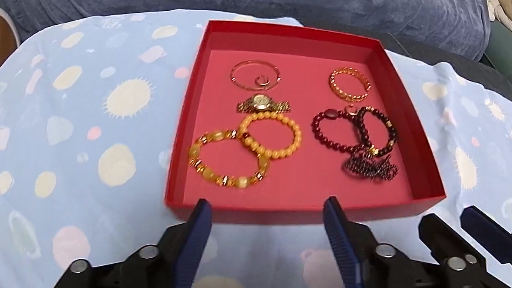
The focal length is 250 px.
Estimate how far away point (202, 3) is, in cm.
73.0
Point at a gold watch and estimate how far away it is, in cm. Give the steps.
Position in the image: (257, 103)
Edges: (238, 103), (288, 102)
Size in pixels = √((288 - 238)² + (103 - 102)²) = 50 px
Actual size ≈ 5.7 cm
Depth = focal length · actual size / size in pixels = 250 · 5.7 / 50 = 28.5 cm
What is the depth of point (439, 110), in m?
0.320
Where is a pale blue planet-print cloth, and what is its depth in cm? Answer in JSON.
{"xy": [60, 160], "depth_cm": 21.6}
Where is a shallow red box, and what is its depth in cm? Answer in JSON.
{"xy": [291, 194], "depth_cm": 23.1}
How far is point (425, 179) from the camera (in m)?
0.218
